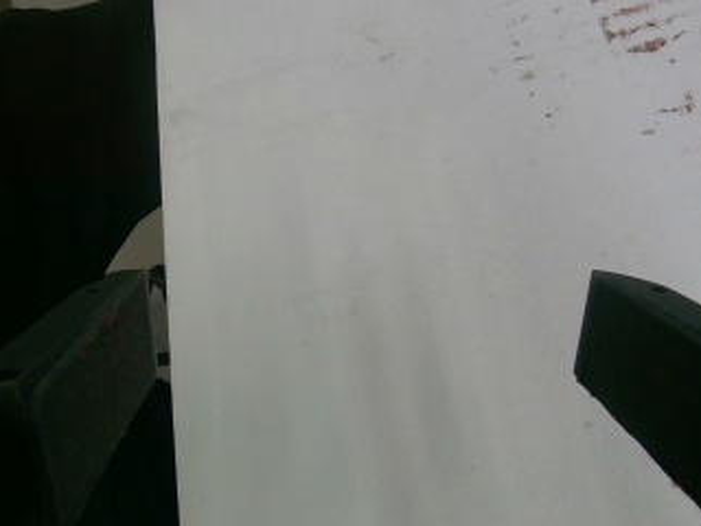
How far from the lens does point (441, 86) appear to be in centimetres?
23.2

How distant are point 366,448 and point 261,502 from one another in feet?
0.158

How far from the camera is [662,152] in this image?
211 mm

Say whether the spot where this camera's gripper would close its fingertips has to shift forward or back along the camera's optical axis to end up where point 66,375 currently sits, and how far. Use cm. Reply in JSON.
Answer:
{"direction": "back", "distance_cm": 4.9}

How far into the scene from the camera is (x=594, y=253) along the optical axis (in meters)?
0.203

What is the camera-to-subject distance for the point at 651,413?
0.081 m

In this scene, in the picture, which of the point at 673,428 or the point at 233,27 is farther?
the point at 233,27

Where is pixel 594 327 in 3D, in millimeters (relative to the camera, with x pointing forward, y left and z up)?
(94, -47, -12)

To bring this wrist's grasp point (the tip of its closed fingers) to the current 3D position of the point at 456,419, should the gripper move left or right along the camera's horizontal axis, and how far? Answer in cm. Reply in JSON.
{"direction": "right", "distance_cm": 4.0}

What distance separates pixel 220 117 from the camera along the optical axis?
0.795ft

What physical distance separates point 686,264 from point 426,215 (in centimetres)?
10.4

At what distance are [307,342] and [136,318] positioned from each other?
124 mm

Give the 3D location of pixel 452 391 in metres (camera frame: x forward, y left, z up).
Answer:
(0.194, -0.041, -0.052)

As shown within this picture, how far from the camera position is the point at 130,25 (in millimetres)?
388

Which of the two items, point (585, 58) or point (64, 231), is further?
point (64, 231)

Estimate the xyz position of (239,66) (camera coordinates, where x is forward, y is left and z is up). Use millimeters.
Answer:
(249, 59, 104)

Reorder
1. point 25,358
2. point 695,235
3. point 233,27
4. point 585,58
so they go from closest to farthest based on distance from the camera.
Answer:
point 25,358 < point 695,235 < point 585,58 < point 233,27

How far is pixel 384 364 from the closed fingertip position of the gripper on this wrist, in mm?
95

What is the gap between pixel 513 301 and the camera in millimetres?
201

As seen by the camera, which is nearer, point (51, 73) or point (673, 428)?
point (673, 428)

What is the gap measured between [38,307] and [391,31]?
28.0cm

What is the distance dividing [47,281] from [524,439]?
0.307m

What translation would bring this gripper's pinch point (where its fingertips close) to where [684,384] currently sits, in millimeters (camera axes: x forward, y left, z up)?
(-39, -48, -12)

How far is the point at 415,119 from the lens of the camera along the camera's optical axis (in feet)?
0.750

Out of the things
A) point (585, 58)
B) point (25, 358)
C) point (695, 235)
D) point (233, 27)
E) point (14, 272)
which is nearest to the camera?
point (25, 358)

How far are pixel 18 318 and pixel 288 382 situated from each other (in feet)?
0.710

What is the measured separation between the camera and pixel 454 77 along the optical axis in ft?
0.763
